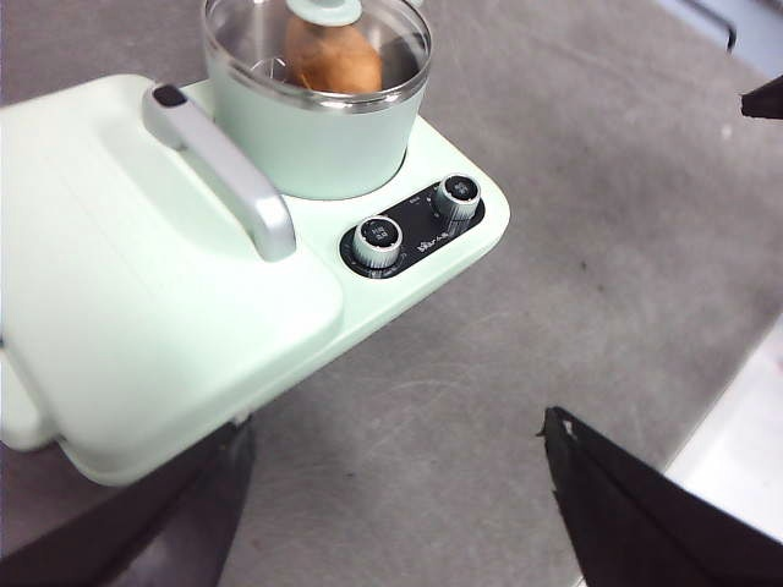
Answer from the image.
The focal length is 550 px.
How do I reposition the tool tip sideways and up or down so it's aimed at the lid @ 360,64 (cm)? Tell me briefly. -> It needs 2.9 cm left and 8.5 cm up.
how much left or right till im lined up with the brown potato
(Unit: cm) Tell me briefly. -> Something like 5.1 cm left.
What's the image-vertical offset of the brown potato from the gripper's line in the wrist camera (cm)? Tell me briefly. -> Nudge it 8.9 cm up.
Looking down the gripper's axis, how far ahead of the tips is the brown potato (cm)? Tell me briefly. -> 31.0 cm.
how much further forward from fingertips to the lid @ 360,64
(Unit: cm) Tell me briefly. -> Roughly 31.1 cm ahead of the tips.
